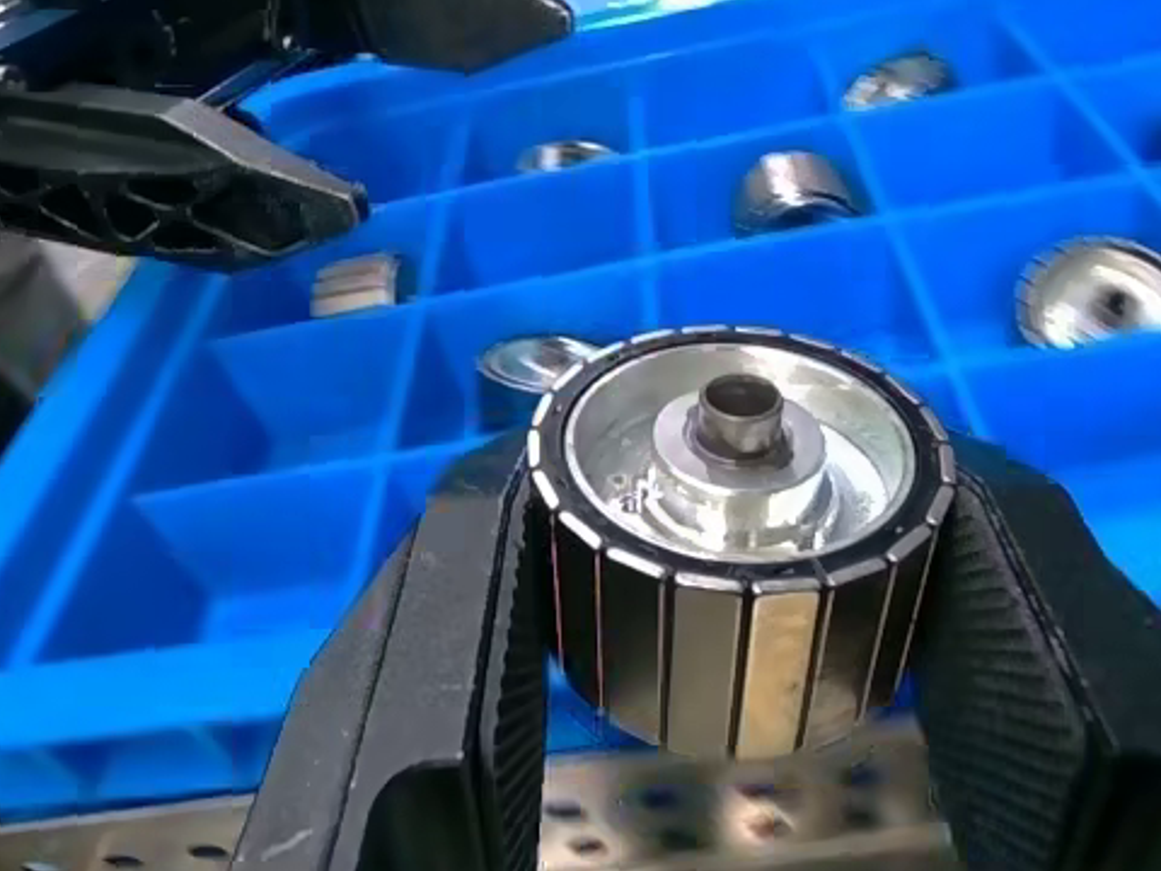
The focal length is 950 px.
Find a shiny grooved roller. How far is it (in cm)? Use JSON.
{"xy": [746, 489], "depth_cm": 7.5}
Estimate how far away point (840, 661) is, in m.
0.077
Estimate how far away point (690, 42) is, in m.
0.279
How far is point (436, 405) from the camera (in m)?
0.217
